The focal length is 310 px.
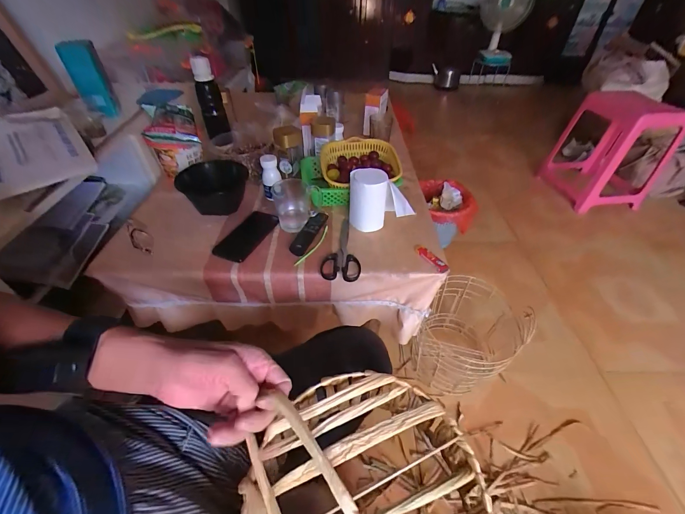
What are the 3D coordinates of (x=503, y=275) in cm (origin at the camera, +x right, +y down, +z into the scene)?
(75.8, 8.9, 143.9)

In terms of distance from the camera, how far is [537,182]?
1.766 meters

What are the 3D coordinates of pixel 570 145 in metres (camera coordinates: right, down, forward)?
(1.349, -0.660, 1.803)

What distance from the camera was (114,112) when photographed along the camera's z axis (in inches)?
35.85

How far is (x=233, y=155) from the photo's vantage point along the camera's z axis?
0.825 metres

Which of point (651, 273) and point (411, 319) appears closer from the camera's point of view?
point (411, 319)

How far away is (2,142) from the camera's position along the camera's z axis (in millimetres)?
648

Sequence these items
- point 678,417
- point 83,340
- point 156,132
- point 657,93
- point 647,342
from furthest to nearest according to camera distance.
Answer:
point 657,93
point 647,342
point 678,417
point 156,132
point 83,340

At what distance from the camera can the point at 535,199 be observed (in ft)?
5.873

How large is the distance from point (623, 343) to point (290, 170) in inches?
47.08

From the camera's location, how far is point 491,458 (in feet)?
2.459

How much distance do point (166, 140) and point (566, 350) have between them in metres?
1.257

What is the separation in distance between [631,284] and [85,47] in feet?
6.171

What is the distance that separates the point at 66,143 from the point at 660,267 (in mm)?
2267

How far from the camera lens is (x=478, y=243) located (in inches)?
55.90

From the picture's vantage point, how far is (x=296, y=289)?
2.092ft

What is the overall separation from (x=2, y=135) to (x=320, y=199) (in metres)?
0.697

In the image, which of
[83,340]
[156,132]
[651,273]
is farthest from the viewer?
[651,273]

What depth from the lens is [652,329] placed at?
991 millimetres

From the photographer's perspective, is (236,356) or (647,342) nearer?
(236,356)

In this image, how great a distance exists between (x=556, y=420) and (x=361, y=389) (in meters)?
0.772

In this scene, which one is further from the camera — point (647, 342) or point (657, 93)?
point (657, 93)

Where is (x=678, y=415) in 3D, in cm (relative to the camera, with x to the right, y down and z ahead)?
(92.3, 43.4, 83.7)
